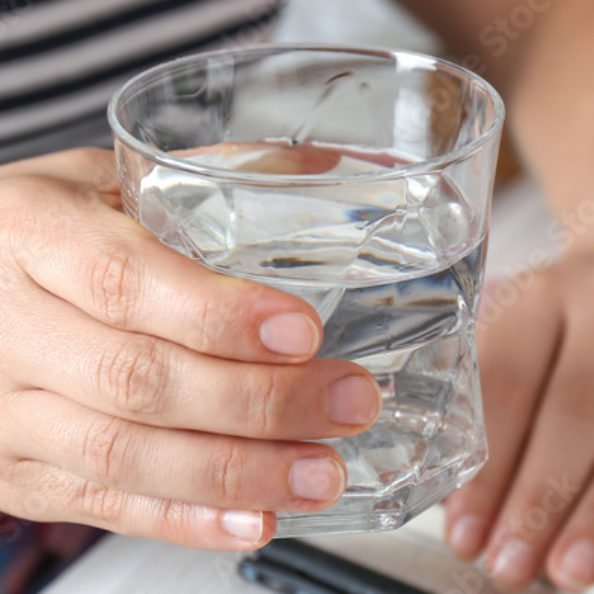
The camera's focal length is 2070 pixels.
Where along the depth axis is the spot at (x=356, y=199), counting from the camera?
About 41.1 cm
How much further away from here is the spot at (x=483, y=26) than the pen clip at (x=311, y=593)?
About 22.5 cm
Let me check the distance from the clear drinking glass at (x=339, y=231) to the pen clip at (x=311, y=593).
About 12.7 cm
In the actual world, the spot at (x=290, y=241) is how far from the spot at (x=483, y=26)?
About 33.2 cm
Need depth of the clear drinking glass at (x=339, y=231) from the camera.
About 41.6 cm
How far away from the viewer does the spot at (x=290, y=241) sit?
About 41.7 cm
